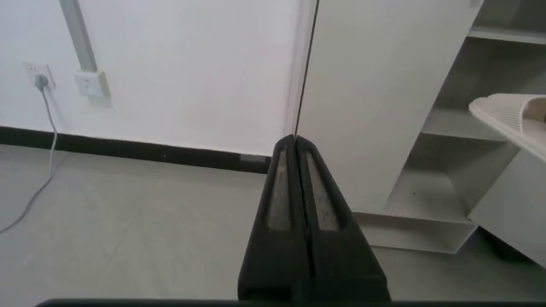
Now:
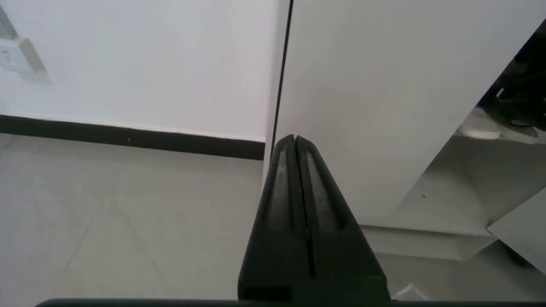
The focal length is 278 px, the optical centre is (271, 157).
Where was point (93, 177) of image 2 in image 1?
[136, 184]
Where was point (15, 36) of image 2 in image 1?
[96, 69]
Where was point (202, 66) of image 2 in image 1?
[234, 92]
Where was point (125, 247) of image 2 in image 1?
[166, 238]
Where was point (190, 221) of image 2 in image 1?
[219, 218]
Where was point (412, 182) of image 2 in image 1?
[399, 167]
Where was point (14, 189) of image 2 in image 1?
[70, 193]
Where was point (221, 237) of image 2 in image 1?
[246, 231]
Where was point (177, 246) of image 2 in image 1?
[209, 237]
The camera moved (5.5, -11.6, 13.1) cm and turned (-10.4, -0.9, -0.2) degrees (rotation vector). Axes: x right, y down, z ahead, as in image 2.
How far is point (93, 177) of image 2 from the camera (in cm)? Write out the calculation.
In image 1: (136, 184)
Lens distortion: small
With the camera's turn undone = (136, 184) rotated by (10.4, 0.9, 0.2) degrees = (141, 133)
Parallax in x = 141 − 93 = 48 px
Pixels from centre = 141 − 271 = -130 px
Depth = (focal length × move right − pixels from centre × move ahead) ÷ parallax = (278 × 5.5 − (-130) × 13.1) ÷ 48 = (1529 − (-1703)) ÷ 48 = 3232 ÷ 48 = 67.3 cm
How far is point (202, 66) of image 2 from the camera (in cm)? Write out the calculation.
In image 1: (234, 92)
Lens distortion: small
With the camera's turn undone = (234, 92) rotated by (10.4, 0.9, 0.2) degrees = (237, 36)
Parallax in x = 237 − 202 = 35 px
Pixels from centre = 237 − 271 = -34 px
Depth = (focal length × move right − pixels from centre × move ahead) ÷ parallax = (278 × 5.5 − (-34) × 13.1) ÷ 35 = (1529 − (-445.4)) ÷ 35 = 1974.4 ÷ 35 = 56.4 cm
